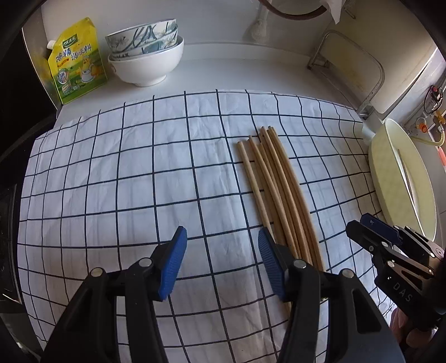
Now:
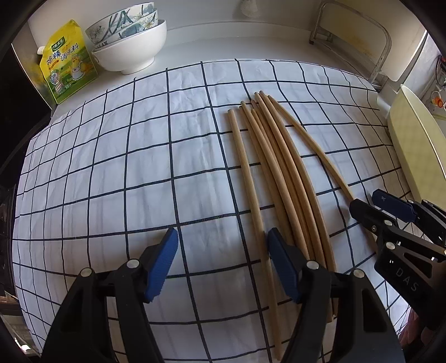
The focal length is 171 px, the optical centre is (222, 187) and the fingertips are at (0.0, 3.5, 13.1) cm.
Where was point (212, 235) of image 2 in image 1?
[231, 244]
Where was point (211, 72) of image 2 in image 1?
[225, 102]
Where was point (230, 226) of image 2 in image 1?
[244, 237]
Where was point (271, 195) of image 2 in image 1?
[272, 215]
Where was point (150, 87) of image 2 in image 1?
[169, 109]
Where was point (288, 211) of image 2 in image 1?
[283, 226]
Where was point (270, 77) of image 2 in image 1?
[273, 111]
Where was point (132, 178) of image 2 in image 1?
[161, 196]
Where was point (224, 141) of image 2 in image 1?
[237, 170]
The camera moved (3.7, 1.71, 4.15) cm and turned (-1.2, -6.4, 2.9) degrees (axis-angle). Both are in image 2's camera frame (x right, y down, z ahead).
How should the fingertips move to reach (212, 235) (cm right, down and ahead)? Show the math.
In image 1: (231, 244)
Lens distortion: small
Without the rotation = (231, 244) rotated by (1.2, 6.4, -2.9) degrees = (253, 240)
Disparity in x = 253 - 212 = 41 px
Pixels from centre = 253 - 222 = 31 px
Depth = (focal length × move right - pixels from centre × move ahead) / disparity = (171 × 3.7 - 31 × 4.15) / 41 = (632.7 - 128.65) / 41 = 504.05 / 41 = 12.3 cm
Right of the camera = (x - centre x) × depth / focal length = (212 - 222) × 12.3 / 171 = -0.7 cm
Down from the camera = (y - centre y) × depth / focal length = (235 - 187) × 12.3 / 171 = 3.5 cm
Offset = (right, down, depth) - fingertips = (-0.7, 3.5, 12.3) - (0.0, 3.5, 13.1) = (-0.7, 0.0, -0.8) cm
Would closing now pinch that exact spot? yes
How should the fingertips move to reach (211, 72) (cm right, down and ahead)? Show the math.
In image 1: (225, 102)
Lens distortion: significant, but it mostly cancels in the depth
Without the rotation = (225, 102) rotated by (1.2, 6.4, -2.9) degrees = (240, 96)
Disparity in x = 240 - 211 = 29 px
Pixels from centre = 240 - 222 = 18 px
Depth = (focal length × move right - pixels from centre × move ahead) / disparity = (171 × 3.7 - 18 × 4.15) / 29 = (632.7 - 74.7) / 29 = 558 / 29 = 19.2 cm
Right of the camera ≈ -1.4 cm
Down from the camera ≈ -15.4 cm
Offset = (right, down, depth) - fingertips = (-1.4, -15.4, 19.2) - (0.0, 3.5, 13.1) = (-1.4, -18.9, 6.1) cm
Would closing now pinch that exact spot? no
